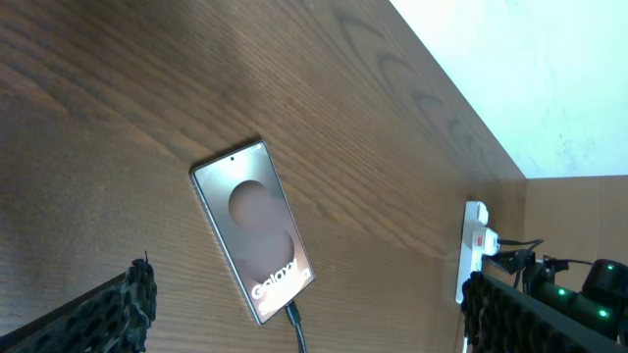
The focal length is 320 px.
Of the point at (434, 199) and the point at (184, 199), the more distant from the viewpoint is the point at (434, 199).
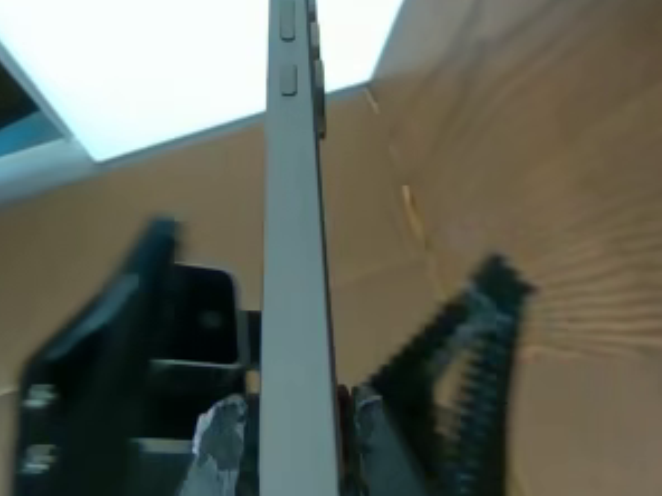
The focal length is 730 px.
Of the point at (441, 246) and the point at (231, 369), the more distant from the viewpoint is the point at (441, 246).
